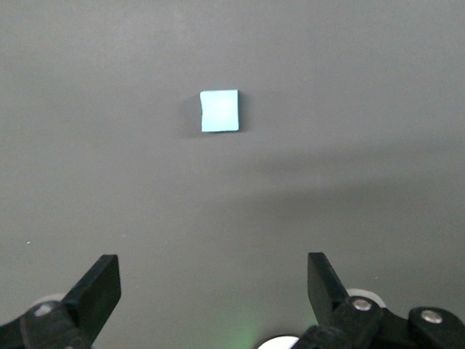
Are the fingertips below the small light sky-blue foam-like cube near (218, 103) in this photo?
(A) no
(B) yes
B
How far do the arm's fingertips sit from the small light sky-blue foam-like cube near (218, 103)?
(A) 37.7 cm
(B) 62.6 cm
A
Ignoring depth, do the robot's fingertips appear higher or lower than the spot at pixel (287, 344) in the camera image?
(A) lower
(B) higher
B
